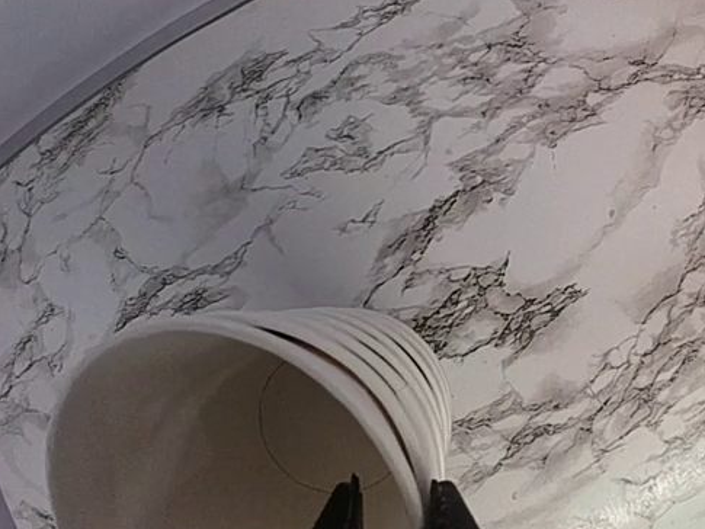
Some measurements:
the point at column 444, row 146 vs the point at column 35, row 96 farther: the point at column 35, row 96
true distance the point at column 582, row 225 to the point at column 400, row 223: 12.2 centimeters
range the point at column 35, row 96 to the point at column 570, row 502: 56.4 centimeters
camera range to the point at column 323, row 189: 33.3 centimeters
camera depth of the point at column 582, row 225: 29.8 centimeters
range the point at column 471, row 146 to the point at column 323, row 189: 10.5 centimeters
